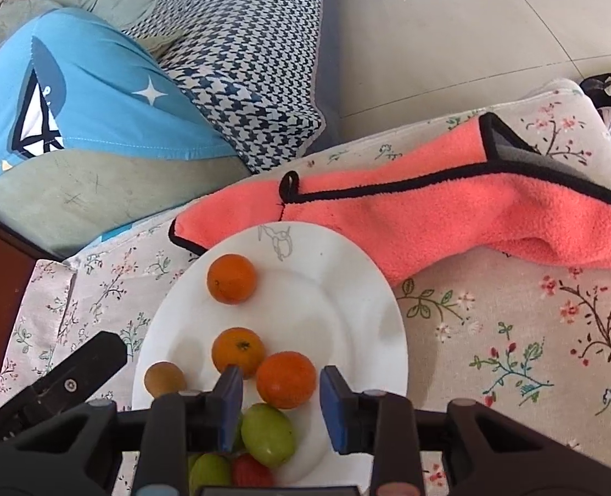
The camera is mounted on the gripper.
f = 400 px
**Question:** Does the camera see the green tomato-looking fruit @ (268,433) at a greater distance than the brown fruit @ (165,378)?
1) Yes 2) No
**Answer:** 2

**Question:** In terms of depth, which comes first from the camera: the spot at (326,261) or the spot at (73,153)?
1) the spot at (326,261) 2) the spot at (73,153)
**Answer:** 1

**Question:** how far is it the plate @ (354,305) to the brown fruit @ (165,378)
1) 2.4 inches 2) 24.2 inches 3) 11.3 inches 4) 5.2 inches
**Answer:** 4

**Question:** 30 inches — is the spot at (182,268) closer than that to the camera?
1) Yes 2) No
**Answer:** 1

**Question:** The green tomato-looking fruit @ (268,433) and the spot at (73,153): distance?
1) 8.4 inches 2) 12.3 inches 3) 3.9 inches 4) 5.7 inches
**Answer:** 2

**Question:** Is it the spot at (605,448) or the plate @ (354,305) that's closer to the camera?
1) the spot at (605,448) 2) the plate @ (354,305)
**Answer:** 1

